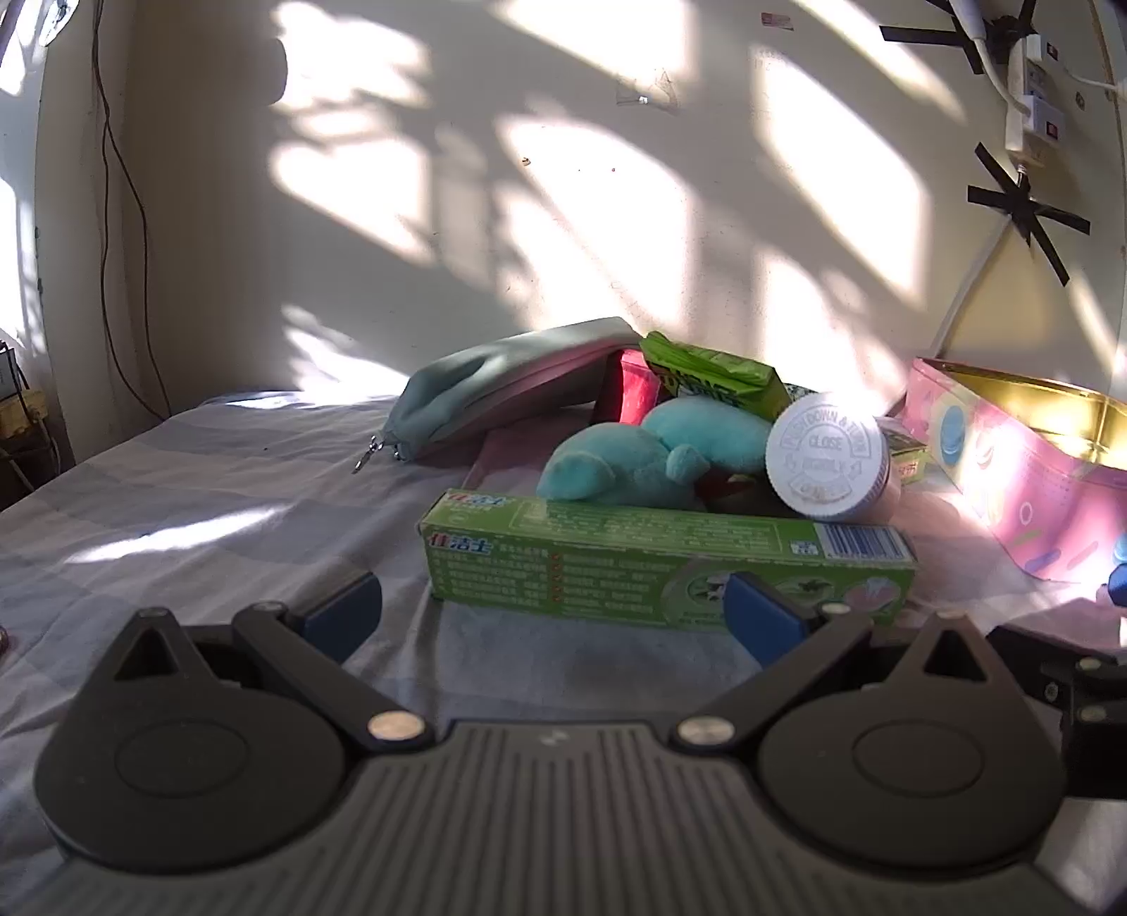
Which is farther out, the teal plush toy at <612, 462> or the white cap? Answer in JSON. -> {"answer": "teal plush toy"}
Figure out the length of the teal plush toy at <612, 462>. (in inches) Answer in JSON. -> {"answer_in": 2.6}
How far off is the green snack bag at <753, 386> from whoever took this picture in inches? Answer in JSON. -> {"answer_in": 8.6}
